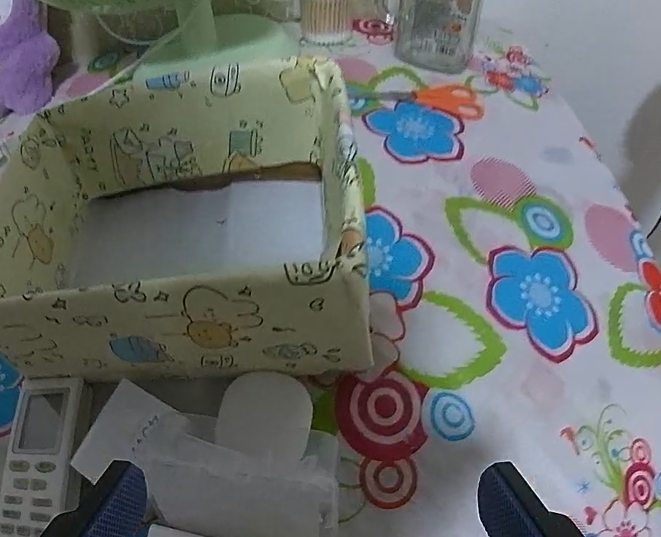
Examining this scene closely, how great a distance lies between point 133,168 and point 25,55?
0.273 meters

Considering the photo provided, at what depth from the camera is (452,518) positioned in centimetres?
19.2

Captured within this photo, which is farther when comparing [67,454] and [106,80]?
[106,80]

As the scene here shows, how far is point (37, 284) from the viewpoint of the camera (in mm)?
222

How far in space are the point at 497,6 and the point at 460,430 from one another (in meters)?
0.520

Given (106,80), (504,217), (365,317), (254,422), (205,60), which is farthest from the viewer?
(106,80)

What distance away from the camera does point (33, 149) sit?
0.228 metres

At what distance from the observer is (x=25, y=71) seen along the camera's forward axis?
14.76 inches

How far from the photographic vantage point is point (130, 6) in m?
0.293

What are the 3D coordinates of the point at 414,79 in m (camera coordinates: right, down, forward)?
(0.081, -0.185, 0.403)

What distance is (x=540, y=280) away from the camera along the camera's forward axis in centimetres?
27.2

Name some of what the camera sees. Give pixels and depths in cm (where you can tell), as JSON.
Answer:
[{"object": "cotton swab tub", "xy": [325, 9], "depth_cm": 41.1}, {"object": "clear plastic container", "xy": [255, 473]}, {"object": "glass jar", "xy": [441, 1]}]

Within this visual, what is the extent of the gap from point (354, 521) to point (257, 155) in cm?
22.5

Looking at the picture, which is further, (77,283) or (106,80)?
(106,80)

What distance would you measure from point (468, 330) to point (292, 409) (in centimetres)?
11.2

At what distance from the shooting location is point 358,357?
20.7cm

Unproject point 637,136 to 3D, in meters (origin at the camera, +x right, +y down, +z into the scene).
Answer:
(0.542, -0.259, 0.644)

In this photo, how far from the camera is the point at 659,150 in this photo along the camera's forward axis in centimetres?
66.2
